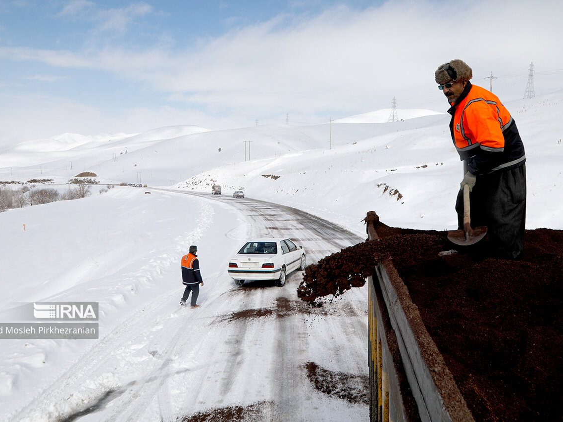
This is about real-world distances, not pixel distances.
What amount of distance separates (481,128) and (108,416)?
5132mm

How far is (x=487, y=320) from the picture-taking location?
1774 mm

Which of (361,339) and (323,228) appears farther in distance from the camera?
(323,228)

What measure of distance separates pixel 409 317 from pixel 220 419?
349 centimetres

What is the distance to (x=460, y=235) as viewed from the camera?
2.56 meters

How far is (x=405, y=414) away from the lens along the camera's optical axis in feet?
4.79

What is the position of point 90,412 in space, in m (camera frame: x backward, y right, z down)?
(-4.46, -2.45, 2.59)

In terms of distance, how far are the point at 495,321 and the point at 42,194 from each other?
71329 mm

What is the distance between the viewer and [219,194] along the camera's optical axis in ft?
185

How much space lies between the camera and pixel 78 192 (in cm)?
6188

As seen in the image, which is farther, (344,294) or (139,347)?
(344,294)

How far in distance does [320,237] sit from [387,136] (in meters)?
52.2

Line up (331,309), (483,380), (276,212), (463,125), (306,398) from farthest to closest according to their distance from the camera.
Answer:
1. (276,212)
2. (331,309)
3. (306,398)
4. (463,125)
5. (483,380)

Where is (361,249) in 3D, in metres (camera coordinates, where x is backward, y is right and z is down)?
(-2.66, 0.63, 0.30)

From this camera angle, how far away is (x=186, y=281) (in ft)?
27.3

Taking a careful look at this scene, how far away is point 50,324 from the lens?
741 centimetres

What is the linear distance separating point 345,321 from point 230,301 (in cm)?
312

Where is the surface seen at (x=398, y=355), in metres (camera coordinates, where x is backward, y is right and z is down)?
(-1.78, 0.61, 0.76)

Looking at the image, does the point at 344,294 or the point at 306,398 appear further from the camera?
the point at 344,294

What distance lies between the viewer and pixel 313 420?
4037 millimetres

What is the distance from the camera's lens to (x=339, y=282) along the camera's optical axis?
2610mm

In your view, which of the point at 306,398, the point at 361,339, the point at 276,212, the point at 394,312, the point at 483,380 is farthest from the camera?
the point at 276,212

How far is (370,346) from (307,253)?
9.45 meters
